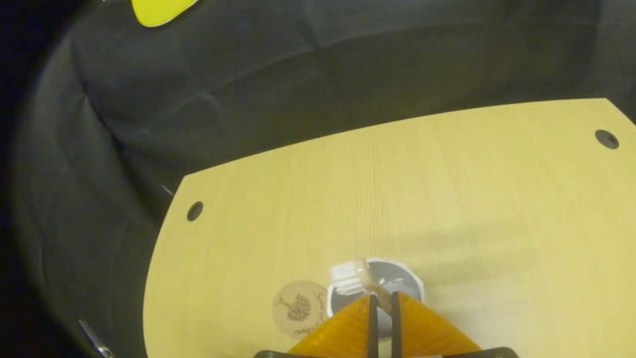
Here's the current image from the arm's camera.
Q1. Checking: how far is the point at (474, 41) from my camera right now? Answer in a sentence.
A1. Measured from the camera, the point at (474, 41) is 0.320 metres away.

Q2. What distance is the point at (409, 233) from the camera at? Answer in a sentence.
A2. The estimated depth of the point at (409, 233) from the camera is 0.286 metres.

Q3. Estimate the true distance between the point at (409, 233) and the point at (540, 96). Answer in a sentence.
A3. Between the point at (409, 233) and the point at (540, 96), the distance is 0.463 metres.

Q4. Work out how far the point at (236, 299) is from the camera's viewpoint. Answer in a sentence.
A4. The z-distance from the camera to the point at (236, 299) is 0.307 metres.

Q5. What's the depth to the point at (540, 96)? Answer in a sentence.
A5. From the lens, the point at (540, 96) is about 0.357 metres away.

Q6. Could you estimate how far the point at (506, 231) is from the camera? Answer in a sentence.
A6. From where the picture was taken, the point at (506, 231) is about 0.225 metres away.

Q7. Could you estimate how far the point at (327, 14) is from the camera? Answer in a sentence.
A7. The point at (327, 14) has a depth from the camera of 0.351 metres.

